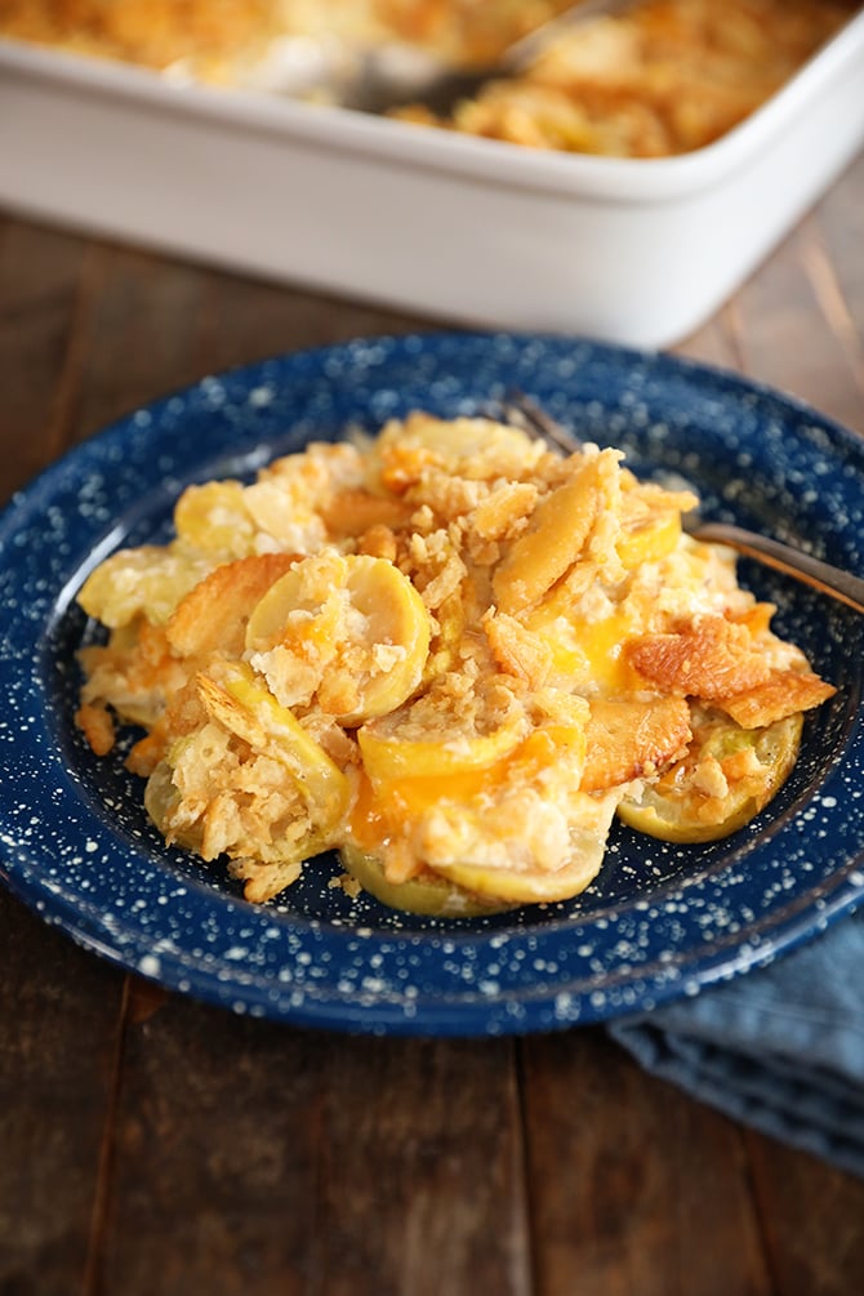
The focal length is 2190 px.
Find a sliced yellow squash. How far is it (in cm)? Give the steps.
Location: (716, 780)
Edges: (638, 829), (802, 726)
Size in the image = √((802 − 638)² + (829 − 726)²) = 194 px
Real size ≈ 4.9 cm
Distance = focal length × real size / size in the image = 2190 × 4.9 / 194 = 55.3 cm
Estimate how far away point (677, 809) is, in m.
0.55
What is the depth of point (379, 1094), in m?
0.50
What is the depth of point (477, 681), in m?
0.56
